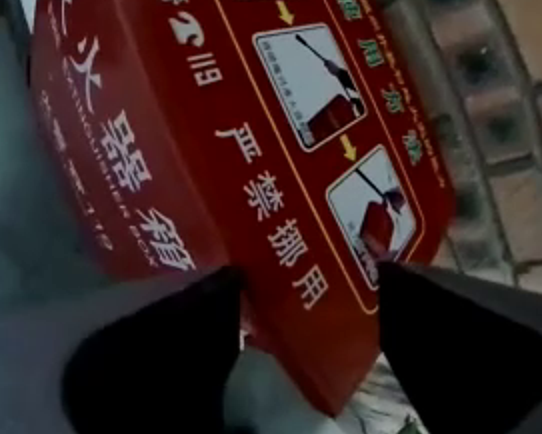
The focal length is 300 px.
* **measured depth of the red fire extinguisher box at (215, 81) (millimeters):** 109
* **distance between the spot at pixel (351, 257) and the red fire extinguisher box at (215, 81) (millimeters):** 102
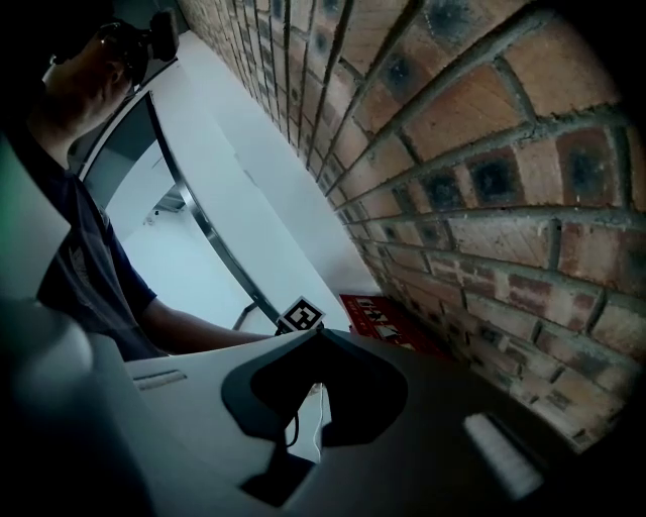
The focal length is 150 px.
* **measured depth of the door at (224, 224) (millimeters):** 646
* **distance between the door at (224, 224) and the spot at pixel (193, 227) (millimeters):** 3992
